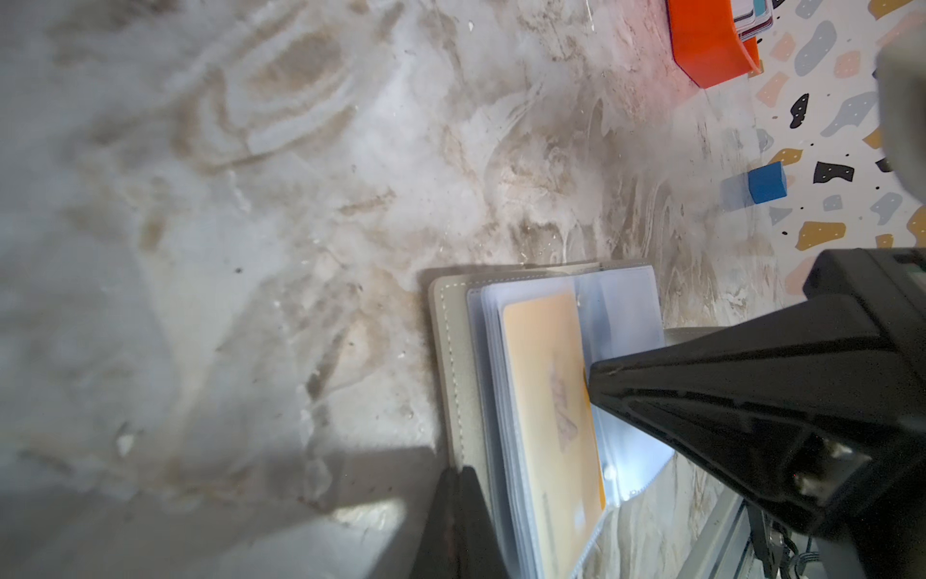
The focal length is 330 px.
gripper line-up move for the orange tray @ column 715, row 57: Right: 21.6 centimeters; up: 13.7 centimeters
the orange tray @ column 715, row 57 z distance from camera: 26.7 centimeters
